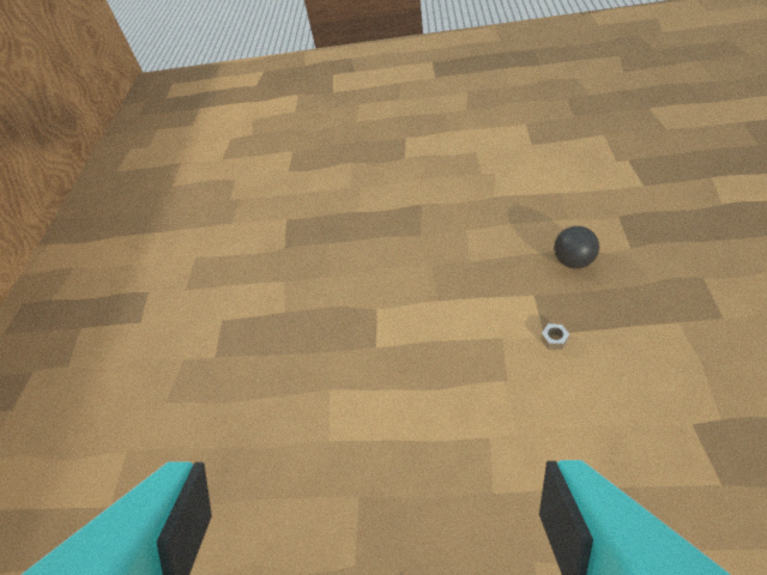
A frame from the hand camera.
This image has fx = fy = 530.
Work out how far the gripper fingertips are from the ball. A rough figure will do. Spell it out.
forty centimetres

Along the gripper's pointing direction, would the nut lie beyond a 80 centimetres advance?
no

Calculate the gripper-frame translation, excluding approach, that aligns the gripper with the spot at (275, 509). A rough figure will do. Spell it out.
eight centimetres left and twenty-one centimetres down

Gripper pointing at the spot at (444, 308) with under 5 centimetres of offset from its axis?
no

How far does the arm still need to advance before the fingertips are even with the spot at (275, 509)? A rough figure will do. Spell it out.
twenty-two centimetres

